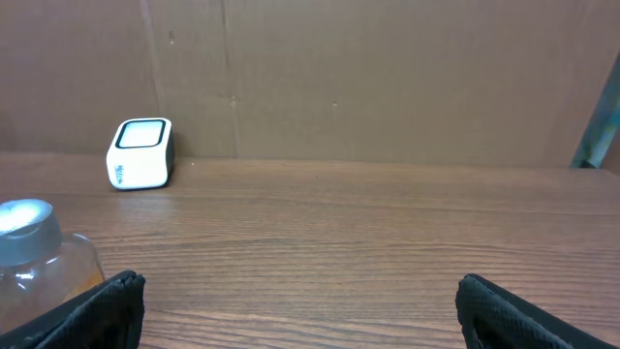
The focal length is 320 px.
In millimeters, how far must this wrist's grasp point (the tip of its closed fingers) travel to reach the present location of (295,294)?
247

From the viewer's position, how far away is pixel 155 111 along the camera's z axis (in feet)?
2.030

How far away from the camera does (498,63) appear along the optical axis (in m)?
0.541

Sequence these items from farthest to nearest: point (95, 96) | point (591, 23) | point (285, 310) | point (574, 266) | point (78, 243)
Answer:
point (95, 96), point (591, 23), point (574, 266), point (285, 310), point (78, 243)

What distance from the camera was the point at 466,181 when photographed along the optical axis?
55.7 cm

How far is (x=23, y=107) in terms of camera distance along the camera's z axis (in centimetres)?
63.5

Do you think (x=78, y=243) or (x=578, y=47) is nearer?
(x=78, y=243)

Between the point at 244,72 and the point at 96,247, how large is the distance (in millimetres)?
366

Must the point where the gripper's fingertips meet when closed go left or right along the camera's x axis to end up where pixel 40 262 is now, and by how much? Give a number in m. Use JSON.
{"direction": "left", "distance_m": 0.149}

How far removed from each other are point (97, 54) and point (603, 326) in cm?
81.1

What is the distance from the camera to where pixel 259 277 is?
0.343 m

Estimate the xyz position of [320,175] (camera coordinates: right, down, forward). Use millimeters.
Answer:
(23, 5, 571)

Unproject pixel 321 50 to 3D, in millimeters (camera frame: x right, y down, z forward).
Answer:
(24, -215, 551)

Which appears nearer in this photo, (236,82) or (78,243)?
(78,243)

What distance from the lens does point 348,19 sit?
528mm

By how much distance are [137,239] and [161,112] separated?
307mm

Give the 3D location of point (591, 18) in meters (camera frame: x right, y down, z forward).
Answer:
(0.457, -0.248, 0.502)

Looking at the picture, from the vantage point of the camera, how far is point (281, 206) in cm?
47.7

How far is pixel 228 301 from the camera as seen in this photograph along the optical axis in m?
0.316

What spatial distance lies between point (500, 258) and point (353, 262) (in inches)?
7.03

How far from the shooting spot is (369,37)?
0.537 metres

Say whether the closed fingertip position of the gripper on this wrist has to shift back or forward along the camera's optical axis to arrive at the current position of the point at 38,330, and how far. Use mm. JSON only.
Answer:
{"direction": "back", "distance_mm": 37}

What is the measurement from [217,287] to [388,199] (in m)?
0.290

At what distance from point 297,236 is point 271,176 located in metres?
0.179

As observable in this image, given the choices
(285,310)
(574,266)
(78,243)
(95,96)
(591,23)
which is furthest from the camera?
(95,96)

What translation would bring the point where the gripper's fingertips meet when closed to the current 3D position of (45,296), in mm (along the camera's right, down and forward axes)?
(-147, 34, 80)

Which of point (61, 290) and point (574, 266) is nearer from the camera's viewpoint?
point (61, 290)
